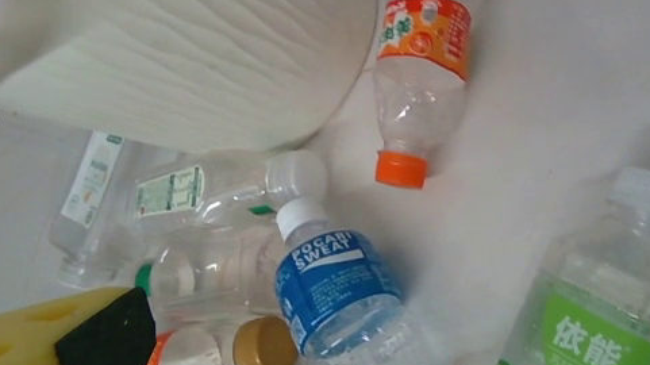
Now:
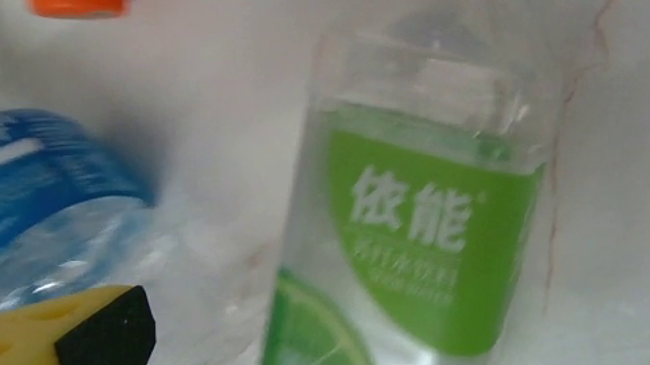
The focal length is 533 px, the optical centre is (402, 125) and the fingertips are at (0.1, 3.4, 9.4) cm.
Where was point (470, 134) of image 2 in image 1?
[626, 315]
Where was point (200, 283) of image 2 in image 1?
[426, 364]
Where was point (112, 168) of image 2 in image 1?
[392, 278]
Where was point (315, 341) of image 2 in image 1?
out of view
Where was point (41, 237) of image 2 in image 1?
[357, 308]
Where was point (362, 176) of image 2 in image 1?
[563, 320]
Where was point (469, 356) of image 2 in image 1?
out of view
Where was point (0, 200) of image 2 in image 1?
[344, 282]
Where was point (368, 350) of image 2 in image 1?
out of view
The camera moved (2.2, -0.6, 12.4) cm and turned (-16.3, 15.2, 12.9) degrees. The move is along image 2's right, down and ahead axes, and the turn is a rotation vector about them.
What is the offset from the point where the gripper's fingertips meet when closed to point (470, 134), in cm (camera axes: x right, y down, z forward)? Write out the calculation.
In image 1: (626, 315)
Lens distortion: small
With the camera's turn undone = (626, 315) rotated by (16.3, -15.2, -12.9) degrees = (483, 116)
Disparity in y = 116 - 134 = -18 px
Pixels from centre = 116 - 125 = -9 px
Depth = (focal length · move down - pixels from centre · move ahead) / disparity = (533 · (-0.6) - (-9) · 12.4) / (-18) = (-319.8 - (-111.6)) / (-18) = -208.2 / (-18) = 11.6 cm
Right of the camera = (x - centre x) · depth / focal length = (470 - 402) · 11.6 / 533 = 1.5 cm
Down from the camera = (y - centre y) · depth / focal length = (134 - 125) · 11.6 / 533 = 0.2 cm
Offset = (right, down, depth) - fingertips = (1.5, 0.2, 11.6) - (0.1, 3.4, 9.4) = (1.4, -3.2, 2.2) cm
Between the fingers? no
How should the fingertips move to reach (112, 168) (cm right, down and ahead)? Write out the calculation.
In image 1: (392, 278)
Lens distortion: small
With the camera's turn undone = (392, 278) rotated by (16.3, -15.2, -12.9) degrees = (268, 140)
Disparity in x = 268 - 112 = 156 px
Pixels from centre = 268 - 402 = -134 px
Depth = (focal length · move right - pixels from centre · move ahead) / disparity = (533 · 2.2 - (-134) · 12.4) / 156 = (1172.6 - (-1661.6)) / 156 = 2834.2 / 156 = 18.2 cm
Right of the camera = (x - centre x) · depth / focal length = (112 - 402) · 18.2 / 533 = -9.9 cm
Down from the camera = (y - centre y) · depth / focal length = (168 - 125) · 18.2 / 533 = 1.5 cm
Offset = (right, down, depth) - fingertips = (-9.9, 1.5, 18.2) - (0.1, 3.4, 9.4) = (-10.0, -1.9, 8.8) cm
Between the fingers? no
